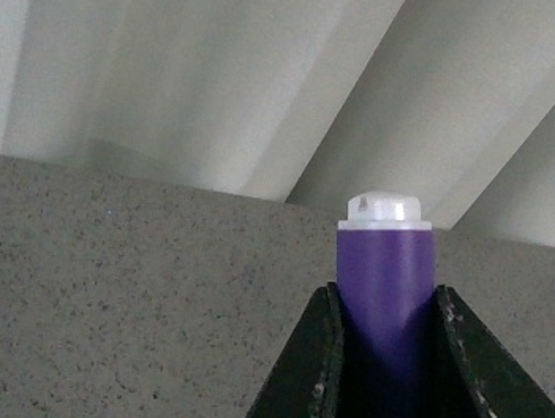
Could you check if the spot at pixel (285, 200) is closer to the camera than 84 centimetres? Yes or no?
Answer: yes
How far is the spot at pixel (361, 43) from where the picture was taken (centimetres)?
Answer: The depth is 37.3 centimetres.
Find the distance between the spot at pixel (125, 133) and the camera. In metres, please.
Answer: The depth is 0.434 metres.
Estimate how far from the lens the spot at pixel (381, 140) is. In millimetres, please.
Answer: The spot at pixel (381, 140) sits about 472 millimetres away.
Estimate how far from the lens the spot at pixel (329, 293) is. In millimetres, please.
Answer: Maybe 95 millimetres.
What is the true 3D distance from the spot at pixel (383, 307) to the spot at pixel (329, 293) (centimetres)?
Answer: I'd say 0.9 centimetres.
